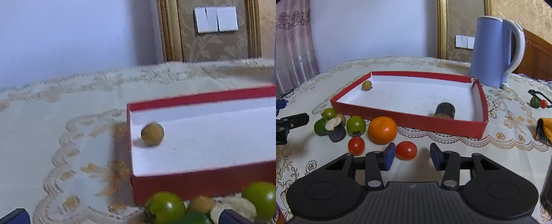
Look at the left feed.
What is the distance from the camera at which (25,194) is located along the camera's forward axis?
28.0 centimetres

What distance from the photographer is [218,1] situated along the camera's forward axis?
37.94 inches

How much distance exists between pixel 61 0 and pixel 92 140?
0.734 meters

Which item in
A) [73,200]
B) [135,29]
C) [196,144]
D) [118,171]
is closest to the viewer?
[73,200]

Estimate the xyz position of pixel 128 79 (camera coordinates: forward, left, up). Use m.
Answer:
(0.661, 0.022, 0.076)

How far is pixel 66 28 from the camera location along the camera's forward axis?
0.968m

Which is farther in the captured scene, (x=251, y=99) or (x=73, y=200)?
(x=251, y=99)

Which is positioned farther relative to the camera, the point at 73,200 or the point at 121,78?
the point at 121,78

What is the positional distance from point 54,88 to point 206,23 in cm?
59.7

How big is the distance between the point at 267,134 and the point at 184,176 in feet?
0.546

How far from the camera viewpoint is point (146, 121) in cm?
40.8

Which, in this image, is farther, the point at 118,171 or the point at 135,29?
the point at 135,29

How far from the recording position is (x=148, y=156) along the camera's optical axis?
32.3 cm

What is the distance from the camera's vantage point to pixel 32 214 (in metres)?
0.249

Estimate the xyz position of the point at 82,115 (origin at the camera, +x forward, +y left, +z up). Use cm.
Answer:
(47.6, 9.3, -0.6)

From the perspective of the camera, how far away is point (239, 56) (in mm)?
1046

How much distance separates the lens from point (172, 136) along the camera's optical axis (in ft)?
1.189

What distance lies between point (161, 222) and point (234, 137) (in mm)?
183

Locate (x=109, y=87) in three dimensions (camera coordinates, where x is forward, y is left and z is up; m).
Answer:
(0.600, 0.059, 0.051)

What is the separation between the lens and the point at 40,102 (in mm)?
583

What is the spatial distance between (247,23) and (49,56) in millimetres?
749

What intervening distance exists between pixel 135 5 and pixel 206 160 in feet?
2.717

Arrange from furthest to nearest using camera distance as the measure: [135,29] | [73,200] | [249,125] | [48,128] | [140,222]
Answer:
[135,29] → [48,128] → [249,125] → [73,200] → [140,222]
